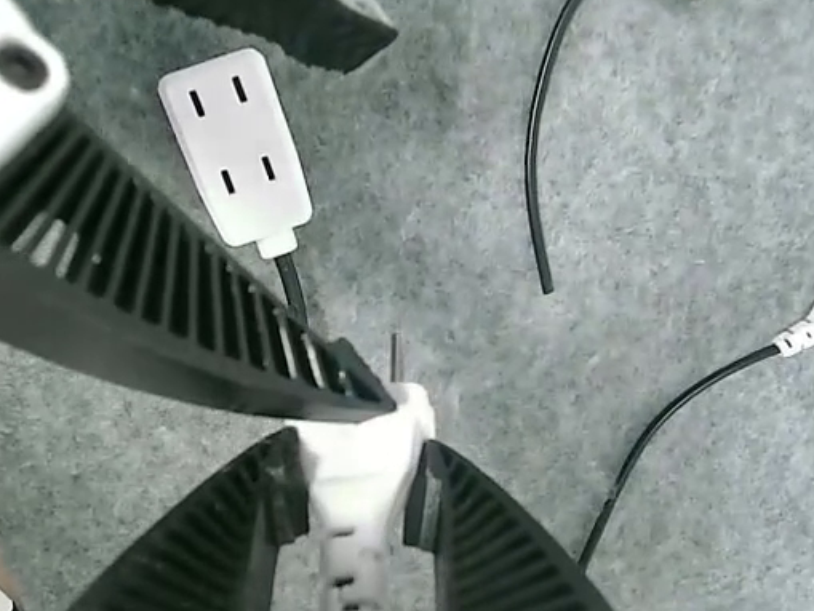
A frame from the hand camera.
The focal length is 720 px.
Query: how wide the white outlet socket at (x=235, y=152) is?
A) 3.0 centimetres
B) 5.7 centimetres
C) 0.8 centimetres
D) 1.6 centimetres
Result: A
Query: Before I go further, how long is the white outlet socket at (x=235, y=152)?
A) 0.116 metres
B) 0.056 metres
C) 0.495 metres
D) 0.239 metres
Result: B
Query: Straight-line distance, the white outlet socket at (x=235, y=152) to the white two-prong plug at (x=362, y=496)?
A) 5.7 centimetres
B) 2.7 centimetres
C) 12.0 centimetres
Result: C
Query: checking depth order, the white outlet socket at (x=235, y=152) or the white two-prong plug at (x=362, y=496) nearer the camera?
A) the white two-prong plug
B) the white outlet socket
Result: A
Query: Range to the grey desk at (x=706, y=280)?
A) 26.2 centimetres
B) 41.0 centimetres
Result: A
